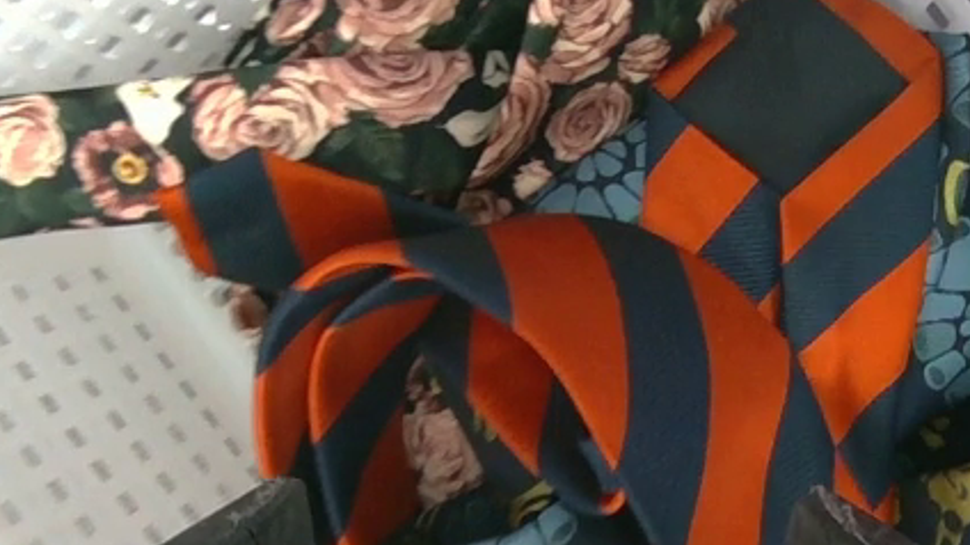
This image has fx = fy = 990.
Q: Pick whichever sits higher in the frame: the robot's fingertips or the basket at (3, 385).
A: The basket at (3, 385) is higher in the frame.
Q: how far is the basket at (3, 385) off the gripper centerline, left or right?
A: Probably 0.129 m left.
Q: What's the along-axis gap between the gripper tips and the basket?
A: Looks like 0.065 m.
